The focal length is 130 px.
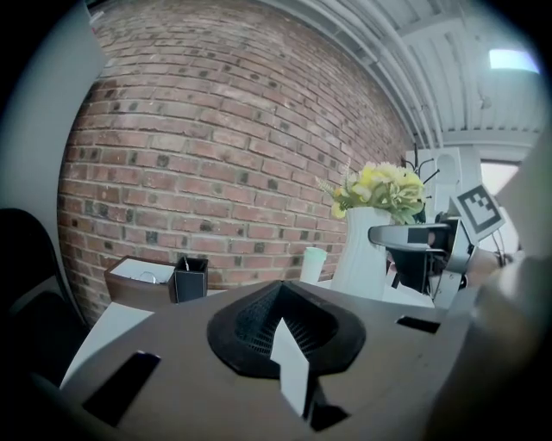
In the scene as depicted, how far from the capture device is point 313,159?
506mm

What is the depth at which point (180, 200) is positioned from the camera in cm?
33.3

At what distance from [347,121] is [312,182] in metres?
0.454

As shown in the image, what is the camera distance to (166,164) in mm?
298

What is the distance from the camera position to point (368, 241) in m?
0.166

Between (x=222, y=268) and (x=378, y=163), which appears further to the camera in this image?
(x=378, y=163)

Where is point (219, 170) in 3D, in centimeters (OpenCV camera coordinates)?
(-17.8, -15.0, 36.8)

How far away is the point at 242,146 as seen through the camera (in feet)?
1.260

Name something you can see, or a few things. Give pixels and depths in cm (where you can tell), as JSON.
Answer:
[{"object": "open brown box", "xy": [138, 276]}, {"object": "black pot", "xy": [191, 276], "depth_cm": 29.4}]

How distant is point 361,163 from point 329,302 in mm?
841

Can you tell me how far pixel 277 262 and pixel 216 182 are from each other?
367mm

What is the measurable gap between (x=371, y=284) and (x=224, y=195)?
41.7 cm

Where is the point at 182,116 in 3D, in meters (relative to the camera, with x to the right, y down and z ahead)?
(-0.293, -0.319, 0.285)

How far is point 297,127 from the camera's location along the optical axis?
0.454 metres

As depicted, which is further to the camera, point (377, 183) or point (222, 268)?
point (222, 268)

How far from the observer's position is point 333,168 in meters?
0.561

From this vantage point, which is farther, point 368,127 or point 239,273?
point 368,127

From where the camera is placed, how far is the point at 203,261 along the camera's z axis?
1.213 ft
